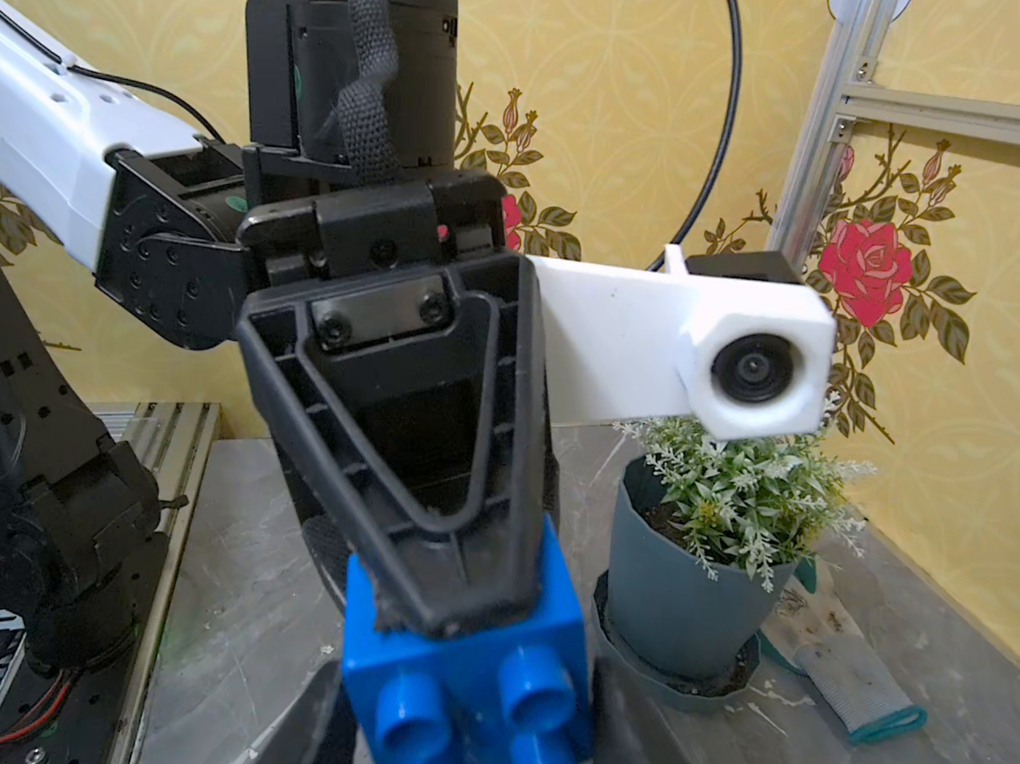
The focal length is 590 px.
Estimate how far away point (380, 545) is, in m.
0.08
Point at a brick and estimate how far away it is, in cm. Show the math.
Location: (466, 697)
Endpoints: (352, 702), (587, 660)
Apparent size = sqrt((587 - 352)**2 + (702 - 660)**2) = 239 px
Real size ~ 3.3 cm
Depth = focal length * real size / apparent size = 590 * 3.3 / 239 = 8.1 cm
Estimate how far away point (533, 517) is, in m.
0.09
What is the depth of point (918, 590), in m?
0.59
